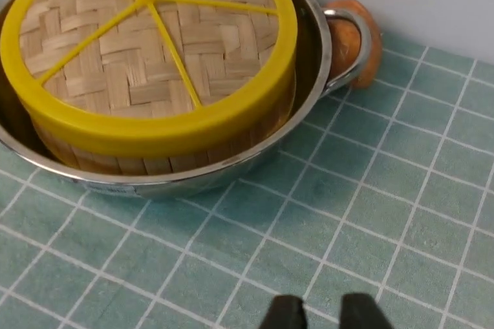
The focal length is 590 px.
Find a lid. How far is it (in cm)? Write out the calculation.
Location: (149, 31)
Edges: (0, 49), (294, 49)
Size in pixels = 294 − 0 = 294 px
Actual size ≈ 21.3 cm
Distance = focal length × actual size / size in pixels = 590 × 21.3 / 294 = 42.7 cm
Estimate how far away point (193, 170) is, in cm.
39.5
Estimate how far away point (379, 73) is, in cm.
55.5
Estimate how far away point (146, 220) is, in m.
0.45
